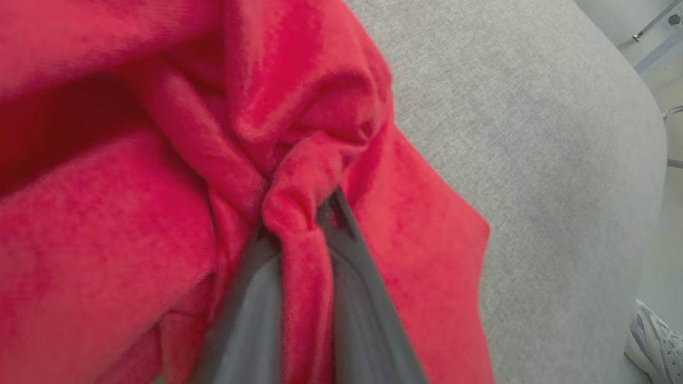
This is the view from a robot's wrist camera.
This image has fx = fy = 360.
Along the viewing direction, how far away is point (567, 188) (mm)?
Roughly 230 mm
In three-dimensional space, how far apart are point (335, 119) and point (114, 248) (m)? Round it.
Roughly 0.06 m
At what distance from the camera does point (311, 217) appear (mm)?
Roughly 82 mm
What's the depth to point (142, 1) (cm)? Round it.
Roughly 7 cm
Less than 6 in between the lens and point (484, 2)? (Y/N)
N
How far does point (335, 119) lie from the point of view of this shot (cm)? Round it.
Roughly 9 cm
